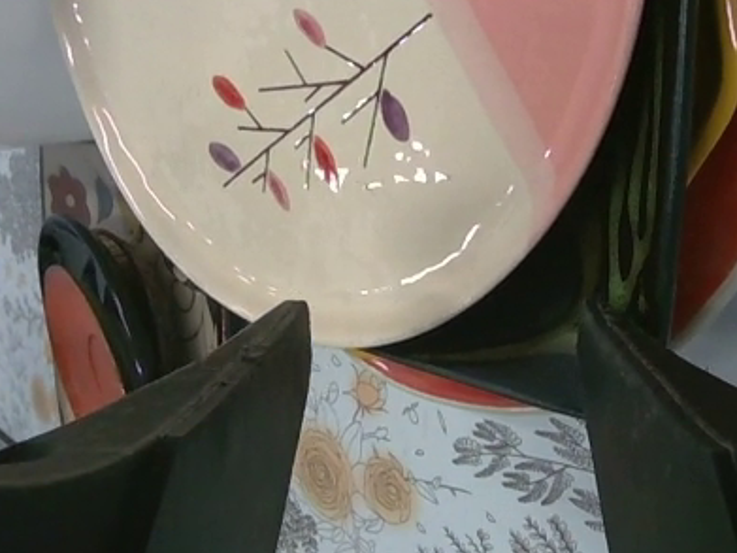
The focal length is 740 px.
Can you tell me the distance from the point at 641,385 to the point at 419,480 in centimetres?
19.0

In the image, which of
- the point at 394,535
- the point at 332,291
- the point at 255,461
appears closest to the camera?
the point at 255,461

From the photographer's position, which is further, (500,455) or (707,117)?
(500,455)

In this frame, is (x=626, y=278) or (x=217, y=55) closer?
(x=626, y=278)

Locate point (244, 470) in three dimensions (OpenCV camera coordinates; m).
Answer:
(-0.017, 0.027, 0.107)

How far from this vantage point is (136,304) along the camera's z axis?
347 millimetres

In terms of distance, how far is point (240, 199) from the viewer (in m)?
0.218

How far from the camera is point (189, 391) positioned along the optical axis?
10.0 centimetres

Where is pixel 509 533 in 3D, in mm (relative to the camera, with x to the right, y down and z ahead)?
(47, 85, 247)

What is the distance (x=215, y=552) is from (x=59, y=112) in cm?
23.8

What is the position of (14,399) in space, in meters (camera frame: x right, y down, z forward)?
(-0.292, 0.100, 0.655)

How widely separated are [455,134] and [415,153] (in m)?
0.013

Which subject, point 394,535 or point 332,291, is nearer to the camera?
point 332,291

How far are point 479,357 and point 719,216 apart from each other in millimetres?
61

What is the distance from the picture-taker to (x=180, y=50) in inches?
8.55

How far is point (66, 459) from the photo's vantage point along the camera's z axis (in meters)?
0.076

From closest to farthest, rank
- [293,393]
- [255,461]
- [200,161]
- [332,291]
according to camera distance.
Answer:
[255,461] < [293,393] < [332,291] < [200,161]

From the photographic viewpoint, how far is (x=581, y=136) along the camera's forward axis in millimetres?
133

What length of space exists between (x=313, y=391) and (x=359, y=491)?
45 millimetres

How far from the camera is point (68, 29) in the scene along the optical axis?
0.817 ft

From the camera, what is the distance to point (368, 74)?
6.77 inches

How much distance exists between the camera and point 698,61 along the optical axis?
0.424 feet

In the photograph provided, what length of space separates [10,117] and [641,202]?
23.5 centimetres
